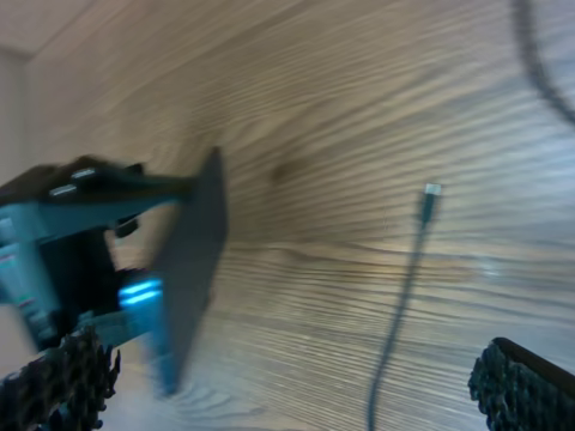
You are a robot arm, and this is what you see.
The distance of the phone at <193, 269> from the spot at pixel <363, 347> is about one hundred sixty-three millimetres.
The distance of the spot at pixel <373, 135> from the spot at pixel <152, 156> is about three hundred fourteen millimetres.
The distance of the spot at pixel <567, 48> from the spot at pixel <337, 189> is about one hundred seventy-five millimetres.
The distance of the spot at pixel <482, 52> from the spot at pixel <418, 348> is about two hundred six millimetres.
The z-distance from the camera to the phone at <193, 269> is two hundred fifteen millimetres.
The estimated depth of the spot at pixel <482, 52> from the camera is two hundred forty-two millimetres.
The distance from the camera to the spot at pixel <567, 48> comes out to two hundred twelve millimetres.
